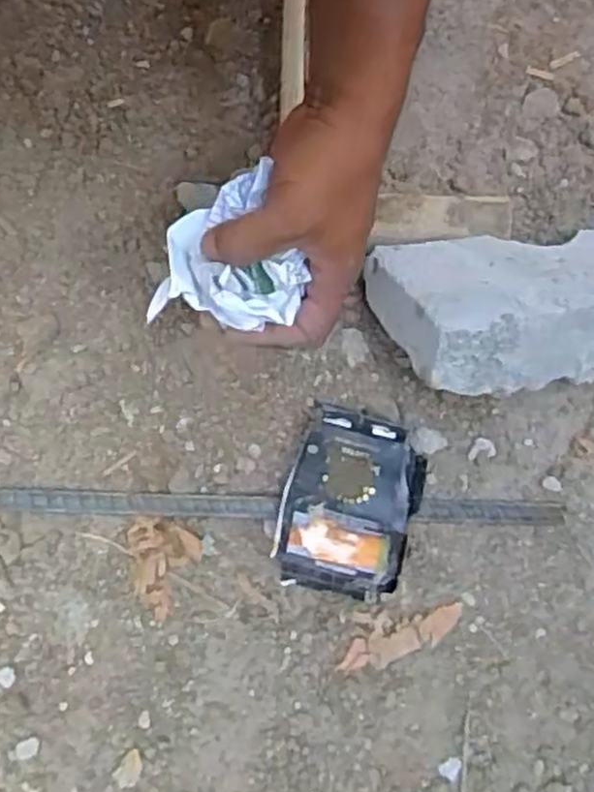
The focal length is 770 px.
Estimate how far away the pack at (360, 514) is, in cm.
47.5
